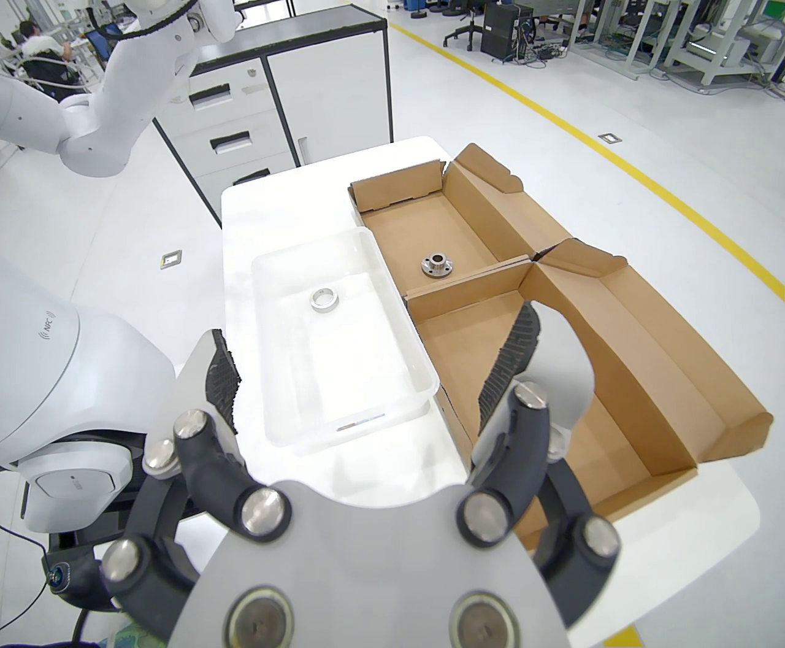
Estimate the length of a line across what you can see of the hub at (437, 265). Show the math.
Real span ≈ 5.6 cm
Opposite edges: (421, 265), (452, 265)
Apparent span = 452 − 421 = 31 px
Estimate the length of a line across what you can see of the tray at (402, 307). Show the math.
Real span ≈ 31.0 cm
Opposite edges: (303, 243), (360, 437)
Apparent span = √((360 − 303)² + (437 − 243)²) = 202 px
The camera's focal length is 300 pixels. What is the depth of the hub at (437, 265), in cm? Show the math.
Distance from the camera = focal length × real span / apparent span = 300 × 5.6 / 31 = 54.2 cm
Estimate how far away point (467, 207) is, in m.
0.60
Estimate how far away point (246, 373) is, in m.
0.46
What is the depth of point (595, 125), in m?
2.04
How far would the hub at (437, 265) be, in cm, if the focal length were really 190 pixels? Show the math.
Distance from the camera = focal length × real span / apparent span = 190 × 5.6 / 31 = 34.3 cm
